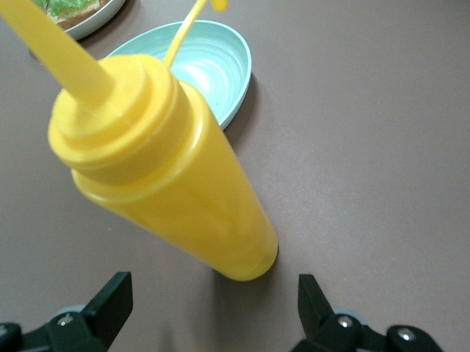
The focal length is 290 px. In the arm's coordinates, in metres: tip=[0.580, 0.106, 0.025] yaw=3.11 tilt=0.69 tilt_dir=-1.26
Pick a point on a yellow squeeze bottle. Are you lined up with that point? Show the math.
Yellow squeeze bottle: at (141, 141)
Going straight down, the gripper lands at: (218, 280)
Error right in the image ~ 0.020 m, ignoring height (the point only appears left of the landing spot because of the viewpoint)
Error up in the image ~ 0.011 m
Image right, in the arm's axes = (cos(yaw), sin(yaw)) = (cos(3.11), sin(3.11)) = (-1.000, 0.032)
Image up, in the arm's axes = (-sin(yaw), cos(yaw)) = (-0.032, -1.000)
Move = error right * image right + error up * image up = 0.020 * (-1.000, 0.032) + 0.011 * (-0.032, -1.000) = (-0.020, -0.010) m
New position = tip + move = (0.580, 0.106) + (-0.020, -0.010) = (0.560, 0.096) m
Distance to move = sqrt((-0.020)**2 + (-0.010)**2) = 0.022 m
Lined up (within 0.02 m)? 0.022 >= 0.02, so no
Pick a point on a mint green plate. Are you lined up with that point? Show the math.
Mint green plate: at (213, 61)
Going straight down, the gripper lands at: (218, 280)
Error right in the image ~ -0.018 m
Error up in the image ~ 0.230 m
Image right, in the arm's axes = (cos(yaw), sin(yaw)) = (cos(3.11), sin(3.11)) = (-1.000, 0.032)
Image up, in the arm's axes = (-sin(yaw), cos(yaw)) = (-0.032, -1.000)
Move = error right * image right + error up * image up = -0.018 * (-1.000, 0.032) + 0.230 * (-0.032, -1.000) = (0.011, -0.231) m
New position = tip + move = (0.580, 0.106) + (0.011, -0.231) = (0.591, -0.125) m
Distance to move = sqrt(0.011**2 + (-0.231)**2) = 0.231 m
Lined up (within 0.02 m)? 0.231 >= 0.02, so no
